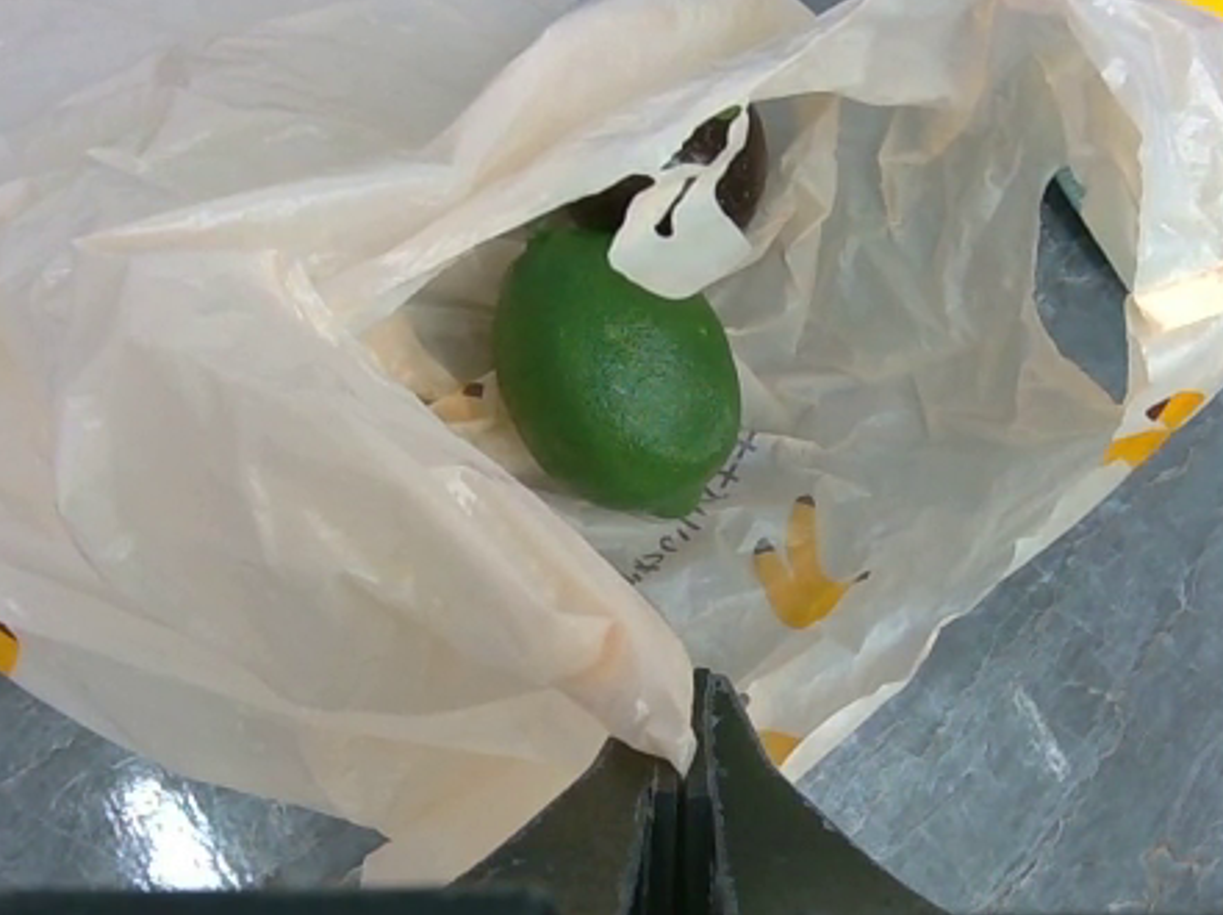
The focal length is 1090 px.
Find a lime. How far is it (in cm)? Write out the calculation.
Location: (614, 364)
Endpoints: (497, 304), (730, 453)
Span in pixels = sqrt((730 - 497)**2 + (453 - 304)**2) = 277 px
Real span ~ 7.7 cm
Depth = focal length * real span / span in pixels = 1090 * 7.7 / 277 = 30.3 cm
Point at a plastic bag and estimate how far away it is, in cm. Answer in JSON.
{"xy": [214, 447], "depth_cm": 14.9}
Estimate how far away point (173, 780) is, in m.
0.306
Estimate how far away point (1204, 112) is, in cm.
22.6
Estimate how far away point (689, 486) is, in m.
0.311
